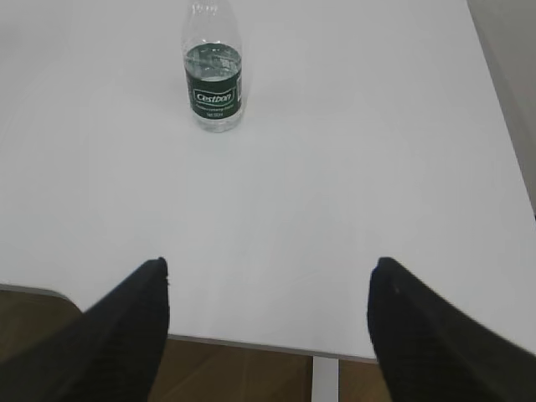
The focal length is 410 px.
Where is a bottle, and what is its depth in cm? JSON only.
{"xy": [211, 37], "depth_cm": 36.2}
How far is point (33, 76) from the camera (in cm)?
48.8
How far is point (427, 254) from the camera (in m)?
0.364
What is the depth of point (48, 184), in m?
0.399
